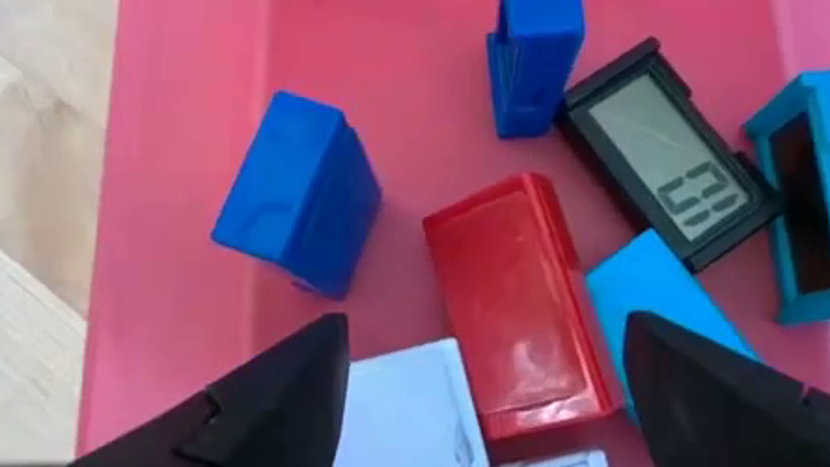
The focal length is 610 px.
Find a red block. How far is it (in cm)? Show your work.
Location: (500, 241)
Edge pixels: (480, 193), (556, 424)
Span in the image = sqrt((556 - 480)^2 + (424 - 193)^2) = 243 px
True span: about 5.9 cm
Depth = focal length * true span / span in the image = 610 * 5.9 / 243 = 14.8 cm
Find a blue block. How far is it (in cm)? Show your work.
Location: (304, 195)
Edge pixels: (278, 264), (343, 117)
Span in the image = sqrt((343 - 278)^2 + (264 - 117)^2) = 161 px
True span: about 3.3 cm
Depth = focal length * true span / span in the image = 610 * 3.3 / 161 = 12.5 cm
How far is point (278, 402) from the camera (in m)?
0.072
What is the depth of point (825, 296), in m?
0.150
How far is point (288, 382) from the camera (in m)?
0.077
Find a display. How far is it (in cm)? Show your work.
Location: (691, 191)
Edge pixels: (597, 73), (734, 246)
Span in the image = sqrt((734 - 597)^2 + (246 - 73)^2) = 221 px
True span: about 6.1 cm
Depth = focal length * true span / span in the image = 610 * 6.1 / 221 = 16.8 cm
